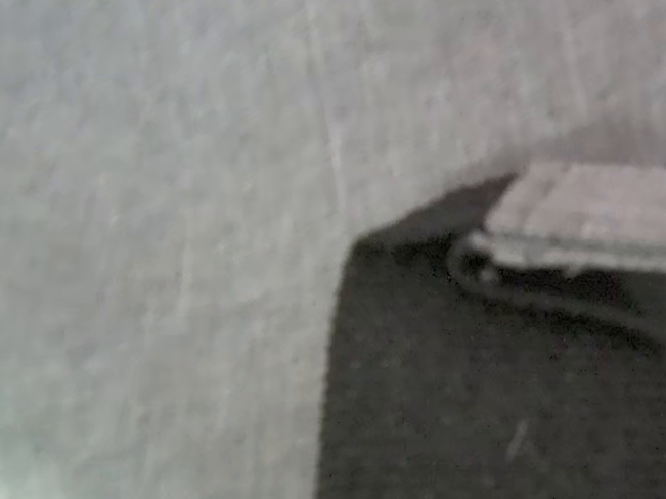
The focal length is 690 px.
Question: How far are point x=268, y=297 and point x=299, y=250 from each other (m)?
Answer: I'd say 0.006 m.

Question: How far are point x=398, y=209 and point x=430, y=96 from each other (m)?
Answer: I'd say 0.012 m.

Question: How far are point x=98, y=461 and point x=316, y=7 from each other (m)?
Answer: I'd say 0.058 m.

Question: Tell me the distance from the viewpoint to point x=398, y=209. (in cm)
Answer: 8.3 cm.

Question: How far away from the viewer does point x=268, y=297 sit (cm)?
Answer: It's 9.0 cm away.

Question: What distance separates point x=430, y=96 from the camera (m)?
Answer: It's about 0.083 m away.

